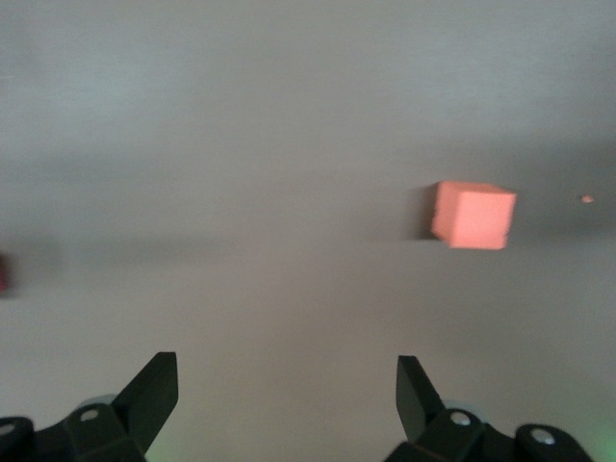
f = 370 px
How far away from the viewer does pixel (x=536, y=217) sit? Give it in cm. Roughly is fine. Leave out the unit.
46

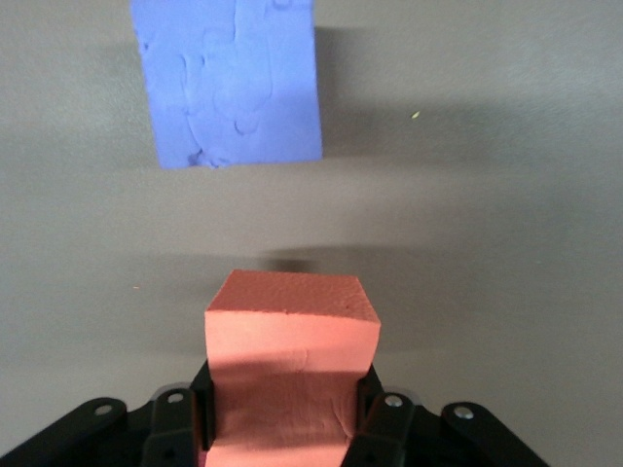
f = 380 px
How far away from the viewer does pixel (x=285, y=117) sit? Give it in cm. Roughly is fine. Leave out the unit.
14

